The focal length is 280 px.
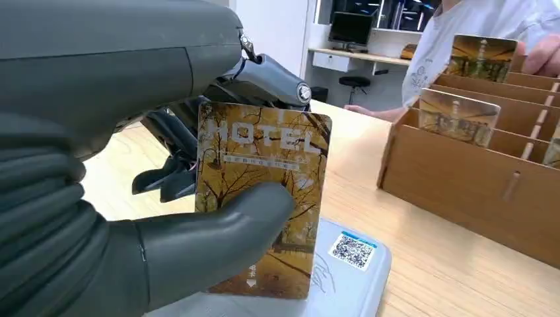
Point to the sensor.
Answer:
(356, 264)

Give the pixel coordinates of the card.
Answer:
(257, 170)

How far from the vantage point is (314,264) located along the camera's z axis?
0.136 meters

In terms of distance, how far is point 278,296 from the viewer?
129mm
